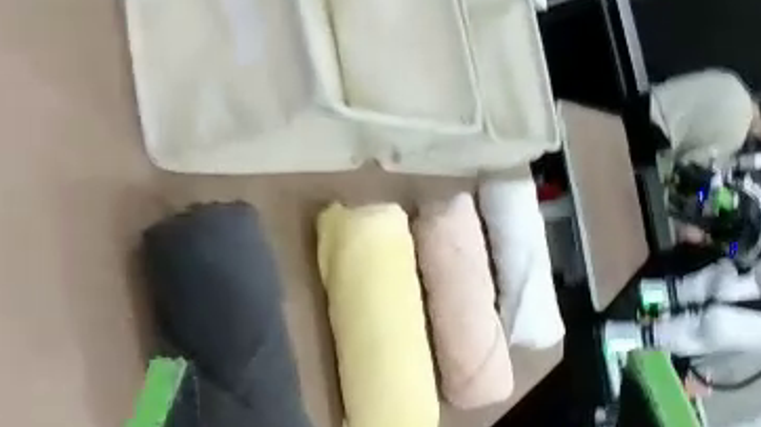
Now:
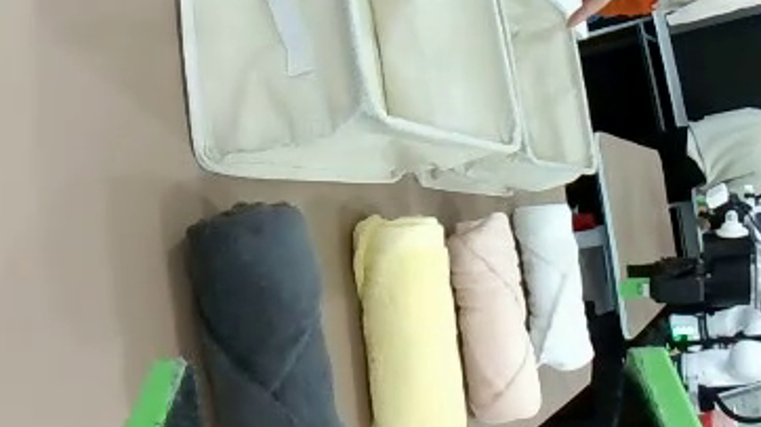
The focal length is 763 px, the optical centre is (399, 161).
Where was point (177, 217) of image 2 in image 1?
[132, 219]
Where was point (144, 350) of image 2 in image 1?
[104, 360]
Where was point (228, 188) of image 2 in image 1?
[183, 186]
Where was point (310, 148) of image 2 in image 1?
[264, 141]
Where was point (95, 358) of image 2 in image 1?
[54, 373]
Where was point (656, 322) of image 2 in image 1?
[626, 292]
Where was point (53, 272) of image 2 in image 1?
[5, 287]
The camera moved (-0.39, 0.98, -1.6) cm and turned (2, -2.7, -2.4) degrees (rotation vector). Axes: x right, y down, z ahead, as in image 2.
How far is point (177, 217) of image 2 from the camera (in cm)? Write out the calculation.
In image 1: (132, 219)
Lens distortion: too large to triangulate
Depth ≈ 45.8 cm
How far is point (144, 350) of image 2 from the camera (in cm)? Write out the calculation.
In image 1: (104, 360)
Lens distortion: too large to triangulate
Depth ≈ 41.0 cm
